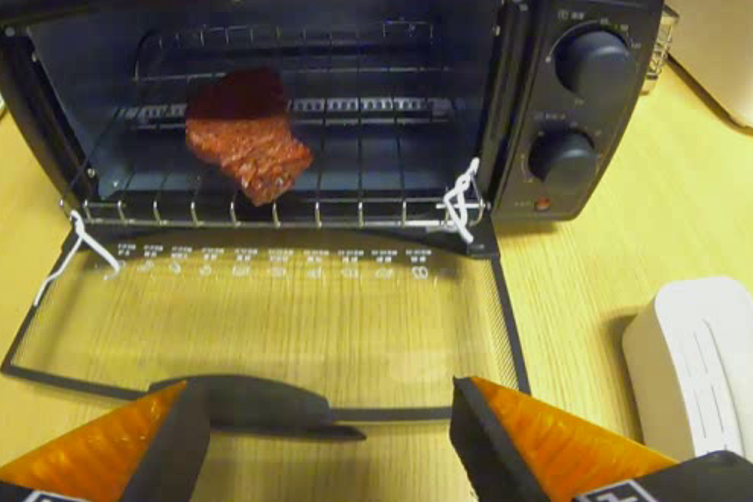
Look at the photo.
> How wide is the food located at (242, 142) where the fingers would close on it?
5.1 cm
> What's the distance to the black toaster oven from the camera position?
24.7 cm
